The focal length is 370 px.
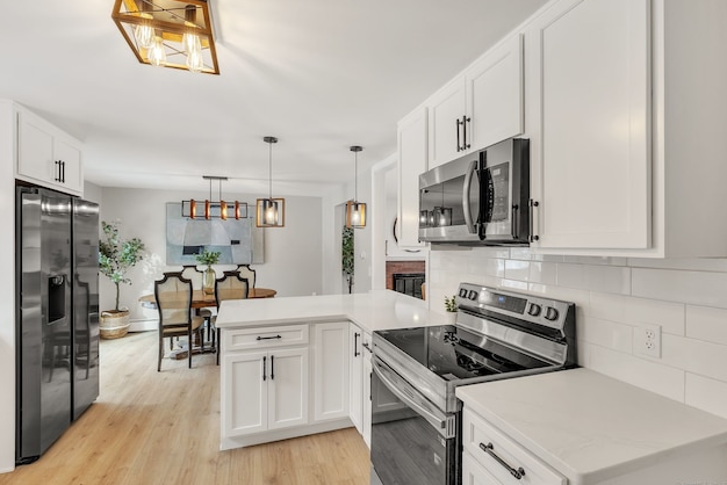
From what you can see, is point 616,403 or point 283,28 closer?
point 616,403

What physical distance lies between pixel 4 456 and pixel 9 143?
194cm

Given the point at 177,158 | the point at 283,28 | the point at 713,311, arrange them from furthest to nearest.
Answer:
the point at 177,158
the point at 283,28
the point at 713,311

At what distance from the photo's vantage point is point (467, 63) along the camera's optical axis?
186 cm

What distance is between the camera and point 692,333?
3.78ft

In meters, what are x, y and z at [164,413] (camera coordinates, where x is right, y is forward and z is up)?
(-1.64, 3.05, -1.41)

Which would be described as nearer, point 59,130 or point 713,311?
point 713,311

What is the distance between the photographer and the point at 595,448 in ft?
3.09

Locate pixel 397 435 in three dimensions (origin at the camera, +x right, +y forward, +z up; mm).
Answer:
(161, 1730, -905)

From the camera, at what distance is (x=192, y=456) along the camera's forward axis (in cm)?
244

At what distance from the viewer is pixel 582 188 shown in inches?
46.7

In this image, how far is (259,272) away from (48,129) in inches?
164

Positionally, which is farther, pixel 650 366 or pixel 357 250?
pixel 357 250

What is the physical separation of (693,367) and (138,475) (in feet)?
9.32

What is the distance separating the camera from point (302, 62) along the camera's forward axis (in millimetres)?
1855

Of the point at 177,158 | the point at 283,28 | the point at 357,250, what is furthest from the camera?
the point at 357,250

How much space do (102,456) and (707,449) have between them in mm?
3162

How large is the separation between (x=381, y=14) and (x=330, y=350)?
2020mm

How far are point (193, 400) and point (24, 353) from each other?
133 centimetres

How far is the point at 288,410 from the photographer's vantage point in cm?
250

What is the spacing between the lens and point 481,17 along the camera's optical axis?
4.93 feet

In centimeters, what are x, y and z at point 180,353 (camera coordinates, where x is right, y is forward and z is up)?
(-225, 457, -137)

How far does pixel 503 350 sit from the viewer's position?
1.74 metres
